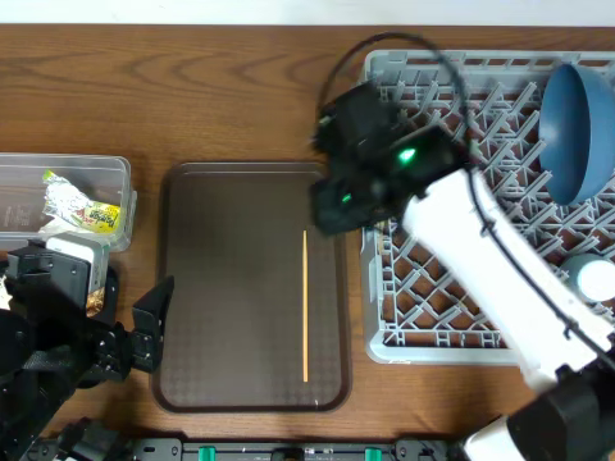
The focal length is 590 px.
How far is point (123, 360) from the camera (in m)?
0.483
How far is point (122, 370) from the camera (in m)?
0.489
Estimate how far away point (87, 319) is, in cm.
46.8
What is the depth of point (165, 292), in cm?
52.2
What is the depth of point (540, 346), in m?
0.431
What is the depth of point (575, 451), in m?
0.433
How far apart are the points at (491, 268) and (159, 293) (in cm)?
27.4
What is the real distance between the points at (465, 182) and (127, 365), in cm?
32.6
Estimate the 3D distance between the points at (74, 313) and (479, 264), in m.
0.327
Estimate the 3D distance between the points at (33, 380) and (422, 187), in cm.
33.8
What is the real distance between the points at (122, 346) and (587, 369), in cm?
38.6
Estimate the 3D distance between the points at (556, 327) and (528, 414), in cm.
7.5
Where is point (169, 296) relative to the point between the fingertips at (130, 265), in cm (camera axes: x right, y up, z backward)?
4.1, -2.7, 2.2
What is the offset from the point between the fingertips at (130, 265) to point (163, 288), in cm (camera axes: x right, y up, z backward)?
3.9, -1.8, 4.4
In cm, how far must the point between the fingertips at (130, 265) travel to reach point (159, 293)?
6.9
